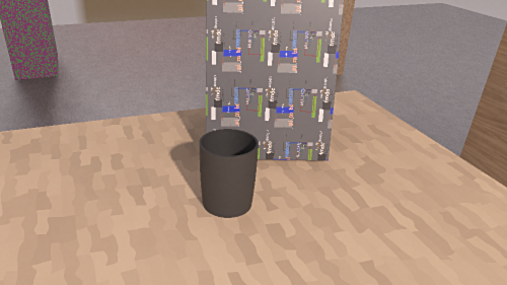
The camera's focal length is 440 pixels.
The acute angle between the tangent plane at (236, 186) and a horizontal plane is 88°.
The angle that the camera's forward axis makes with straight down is 62°.
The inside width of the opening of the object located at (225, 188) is 4 cm.
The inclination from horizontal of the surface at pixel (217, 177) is 89°.
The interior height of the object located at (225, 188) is 6 cm.
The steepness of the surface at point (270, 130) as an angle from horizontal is 76°.
